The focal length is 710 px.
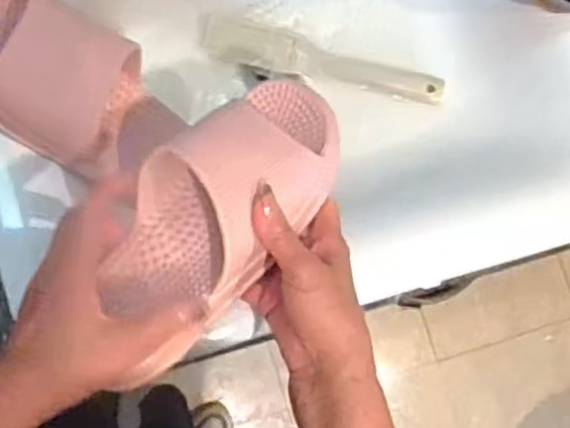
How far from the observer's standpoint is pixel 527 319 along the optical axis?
1253mm

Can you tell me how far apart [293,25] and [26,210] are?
0.972 feet

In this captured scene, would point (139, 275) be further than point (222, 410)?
No

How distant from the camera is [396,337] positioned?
4.152 feet

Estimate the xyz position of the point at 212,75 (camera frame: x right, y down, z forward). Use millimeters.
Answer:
(-68, -128, 656)

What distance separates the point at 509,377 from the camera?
1.234 metres

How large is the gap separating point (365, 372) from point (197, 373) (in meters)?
0.749

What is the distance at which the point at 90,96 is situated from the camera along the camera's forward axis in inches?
19.41

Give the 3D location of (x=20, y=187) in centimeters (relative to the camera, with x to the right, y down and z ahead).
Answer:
(-19.5, -2.0, 50.9)

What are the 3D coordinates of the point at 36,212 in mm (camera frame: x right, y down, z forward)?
(-185, -1, 516)

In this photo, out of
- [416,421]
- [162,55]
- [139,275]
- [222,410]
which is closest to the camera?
[139,275]

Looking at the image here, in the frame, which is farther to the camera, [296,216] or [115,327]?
[296,216]

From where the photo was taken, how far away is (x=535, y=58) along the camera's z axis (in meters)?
0.613

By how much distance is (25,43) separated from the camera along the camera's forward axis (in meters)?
0.468

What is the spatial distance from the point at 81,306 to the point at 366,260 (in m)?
0.286

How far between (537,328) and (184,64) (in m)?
0.872

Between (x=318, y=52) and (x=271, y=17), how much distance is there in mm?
53

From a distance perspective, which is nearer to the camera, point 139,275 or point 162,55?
point 139,275

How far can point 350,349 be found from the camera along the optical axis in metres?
0.420

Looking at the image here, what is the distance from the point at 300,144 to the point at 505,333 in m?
0.890

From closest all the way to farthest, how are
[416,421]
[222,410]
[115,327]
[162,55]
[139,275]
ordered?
[115,327] → [139,275] → [162,55] → [222,410] → [416,421]

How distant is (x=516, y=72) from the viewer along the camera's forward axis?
0.620m

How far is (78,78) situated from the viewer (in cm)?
48.8
